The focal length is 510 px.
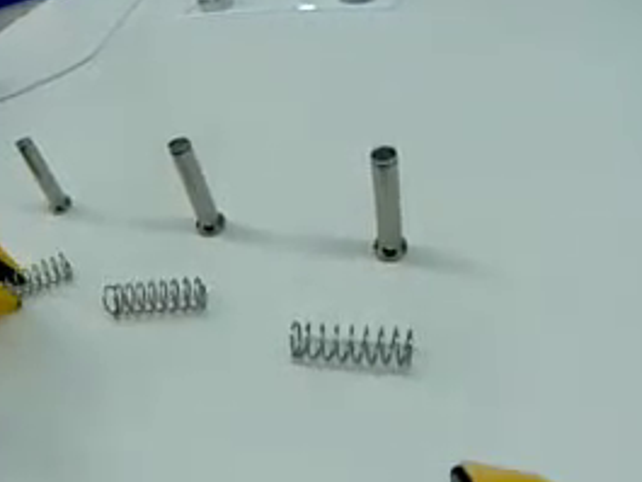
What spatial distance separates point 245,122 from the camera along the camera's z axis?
0.355 metres

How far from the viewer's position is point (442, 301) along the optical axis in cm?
22.5

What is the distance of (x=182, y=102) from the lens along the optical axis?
0.391m

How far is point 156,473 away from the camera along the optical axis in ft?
0.592

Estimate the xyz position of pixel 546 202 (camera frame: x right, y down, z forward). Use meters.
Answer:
(0.124, -0.020, 0.258)

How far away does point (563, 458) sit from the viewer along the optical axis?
6.50 inches

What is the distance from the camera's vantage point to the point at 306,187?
0.293 meters

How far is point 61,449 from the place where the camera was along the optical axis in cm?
18.9

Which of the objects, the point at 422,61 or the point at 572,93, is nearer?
the point at 572,93

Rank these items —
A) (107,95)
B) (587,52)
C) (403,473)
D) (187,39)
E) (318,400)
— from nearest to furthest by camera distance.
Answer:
1. (403,473)
2. (318,400)
3. (587,52)
4. (107,95)
5. (187,39)

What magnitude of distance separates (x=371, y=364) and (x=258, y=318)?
0.058 m

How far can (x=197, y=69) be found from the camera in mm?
433

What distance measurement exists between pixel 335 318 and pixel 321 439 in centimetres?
5.8

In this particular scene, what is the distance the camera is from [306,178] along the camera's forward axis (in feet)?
0.978

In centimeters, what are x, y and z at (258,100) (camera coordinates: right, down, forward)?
(-4.5, -10.6, 37.3)

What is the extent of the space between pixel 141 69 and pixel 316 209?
294mm

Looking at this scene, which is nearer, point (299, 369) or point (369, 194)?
point (299, 369)

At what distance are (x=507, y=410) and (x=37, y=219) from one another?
0.308 m

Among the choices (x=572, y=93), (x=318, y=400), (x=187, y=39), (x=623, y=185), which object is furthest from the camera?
(x=187, y=39)

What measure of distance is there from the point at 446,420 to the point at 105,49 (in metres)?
0.543

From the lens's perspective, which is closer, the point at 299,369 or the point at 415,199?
the point at 299,369

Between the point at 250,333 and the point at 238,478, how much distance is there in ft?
0.227

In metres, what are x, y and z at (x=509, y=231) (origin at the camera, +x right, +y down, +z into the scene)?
(0.097, -0.005, 0.248)
